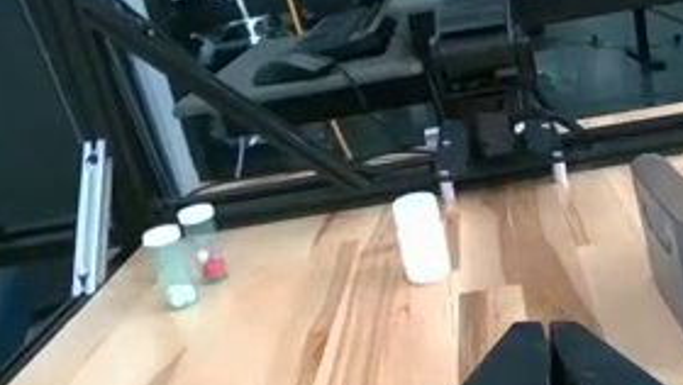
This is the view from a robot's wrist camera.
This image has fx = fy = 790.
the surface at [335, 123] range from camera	1157 mm
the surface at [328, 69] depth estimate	1150 mm
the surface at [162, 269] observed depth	638 mm
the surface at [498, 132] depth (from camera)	750 mm
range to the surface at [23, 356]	630 mm
